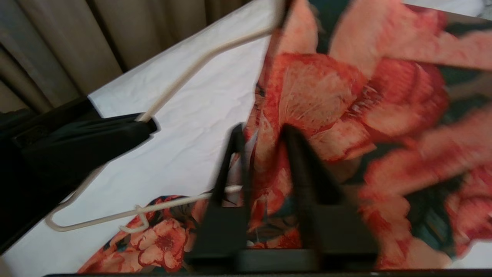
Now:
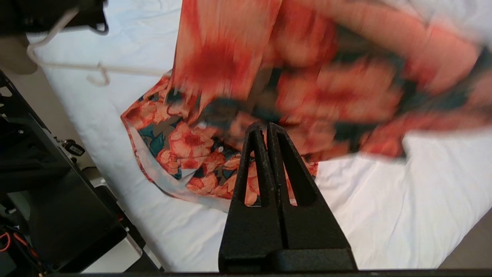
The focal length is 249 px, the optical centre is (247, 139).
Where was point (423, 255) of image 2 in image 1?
out of view
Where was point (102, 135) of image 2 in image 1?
out of view
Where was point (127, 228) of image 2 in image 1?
out of view
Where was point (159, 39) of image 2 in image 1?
[133, 160]
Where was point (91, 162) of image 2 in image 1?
out of view
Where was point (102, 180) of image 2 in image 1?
out of view
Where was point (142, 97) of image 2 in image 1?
[118, 236]
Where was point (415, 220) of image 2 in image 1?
out of view
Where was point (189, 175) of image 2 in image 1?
out of view
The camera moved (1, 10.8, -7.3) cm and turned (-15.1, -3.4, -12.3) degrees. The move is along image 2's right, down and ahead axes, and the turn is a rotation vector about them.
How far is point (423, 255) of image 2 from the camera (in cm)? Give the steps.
In image 1: out of view, so can't triangulate
Depth by eye ≈ 56.6 cm
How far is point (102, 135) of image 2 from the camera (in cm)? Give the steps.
In image 1: out of view, so can't triangulate
Depth by eye ≈ 58.3 cm
